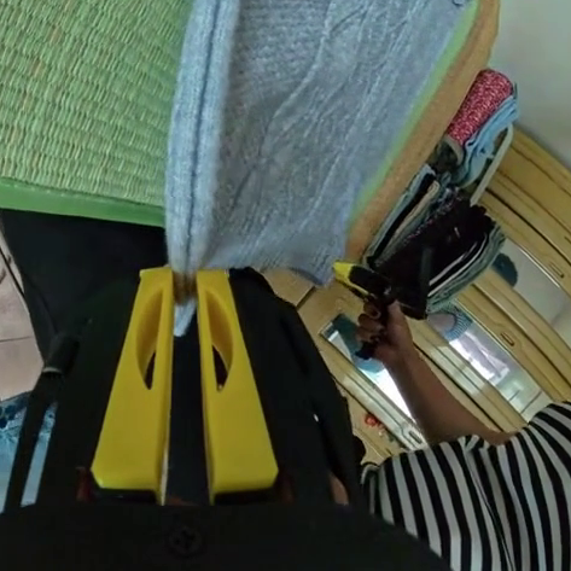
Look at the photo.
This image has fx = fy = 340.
Prompt: Range to the spot at pixel column 178, row 570?
Options: 1.6 inches | 1.0 inches | 2.6 inches | 4.4 inches
Response: 1.6 inches

Prompt: Checking: how far is the spot at pixel column 350, row 549 from my camera right now?
Options: 2.0 inches | 0.4 inches | 0.9 inches | 4.3 inches
Response: 2.0 inches

Prompt: Depth estimate for the spot at pixel column 225, row 524, please.
Options: 3.3 inches | 1.9 inches
Response: 1.9 inches

Prompt: Estimate the distance from the camera to the spot at pixel column 302, row 553.
Options: 0.9 inches | 9.0 inches | 4.1 inches | 1.9 inches
Response: 1.9 inches

Prompt: what is distance of the spot at pixel column 168, row 548 to the camera
Options: 2.6 inches | 1.1 inches | 1.7 inches | 0.7 inches
Response: 1.7 inches

